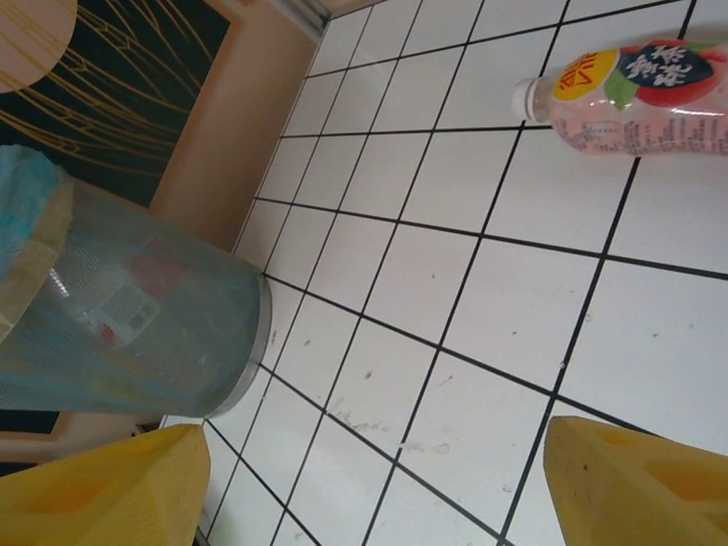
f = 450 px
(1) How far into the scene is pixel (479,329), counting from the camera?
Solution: Looks like 0.351 m.
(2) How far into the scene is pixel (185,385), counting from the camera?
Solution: Looks like 0.491 m.
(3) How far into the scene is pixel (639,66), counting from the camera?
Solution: Looks like 0.257 m.
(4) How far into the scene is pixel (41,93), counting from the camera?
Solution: Looks like 0.551 m.
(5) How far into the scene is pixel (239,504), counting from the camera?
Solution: Looks like 0.481 m.
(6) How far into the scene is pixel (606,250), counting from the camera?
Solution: Looks like 0.303 m.
